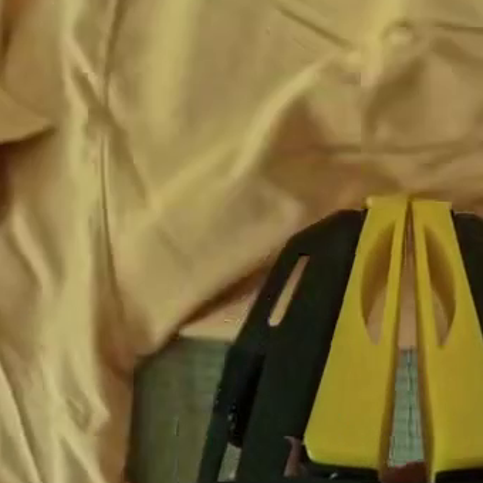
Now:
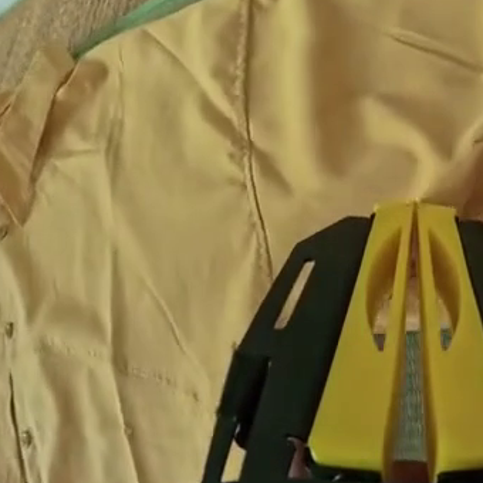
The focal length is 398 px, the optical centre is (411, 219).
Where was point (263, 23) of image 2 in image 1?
out of view
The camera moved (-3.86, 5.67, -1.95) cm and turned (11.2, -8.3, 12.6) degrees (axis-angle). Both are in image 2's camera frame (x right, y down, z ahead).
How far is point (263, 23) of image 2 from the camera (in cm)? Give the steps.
In image 1: out of view, so can't triangulate
Depth by eye ≈ 26.8 cm
